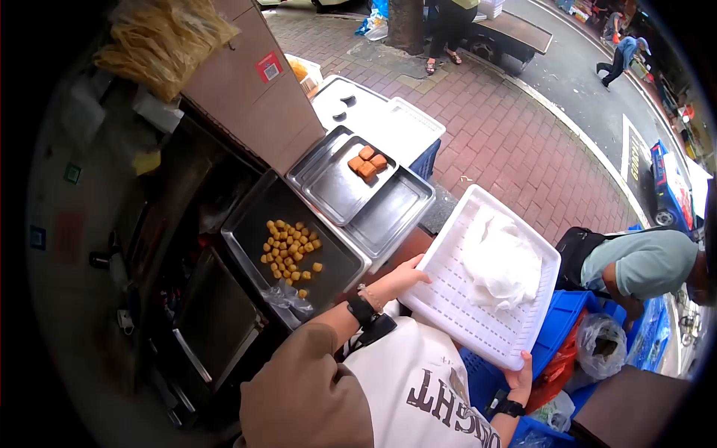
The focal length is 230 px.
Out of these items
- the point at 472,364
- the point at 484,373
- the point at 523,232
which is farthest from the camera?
the point at 472,364

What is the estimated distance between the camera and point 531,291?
475 millimetres

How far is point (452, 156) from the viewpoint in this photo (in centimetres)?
164.4

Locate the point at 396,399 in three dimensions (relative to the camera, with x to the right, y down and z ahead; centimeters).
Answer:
(2.0, 15.5, 16.9)

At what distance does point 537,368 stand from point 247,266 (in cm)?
121.7

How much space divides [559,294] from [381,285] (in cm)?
83.5

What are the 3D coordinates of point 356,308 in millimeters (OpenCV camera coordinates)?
(-31, 134, 382)

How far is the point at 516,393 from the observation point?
35.4cm

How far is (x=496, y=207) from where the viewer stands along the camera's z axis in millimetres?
549

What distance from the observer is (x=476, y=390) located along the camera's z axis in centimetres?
71.4

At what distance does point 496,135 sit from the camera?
1.674 metres

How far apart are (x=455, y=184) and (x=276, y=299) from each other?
141.4 centimetres

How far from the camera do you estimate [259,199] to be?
931 mm

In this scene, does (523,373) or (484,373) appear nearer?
(523,373)

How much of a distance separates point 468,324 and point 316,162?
956 millimetres

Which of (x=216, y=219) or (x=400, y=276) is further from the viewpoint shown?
(x=216, y=219)

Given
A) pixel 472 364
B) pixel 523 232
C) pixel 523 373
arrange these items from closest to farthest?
pixel 523 373, pixel 523 232, pixel 472 364

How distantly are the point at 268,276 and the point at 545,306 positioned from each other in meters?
0.987

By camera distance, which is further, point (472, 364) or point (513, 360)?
point (472, 364)

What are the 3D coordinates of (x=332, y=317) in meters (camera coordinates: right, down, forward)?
(-0.074, 0.149, 0.374)

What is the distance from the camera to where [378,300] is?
0.395 meters

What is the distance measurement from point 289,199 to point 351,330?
27.74 inches

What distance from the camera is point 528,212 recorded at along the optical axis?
151.8 cm
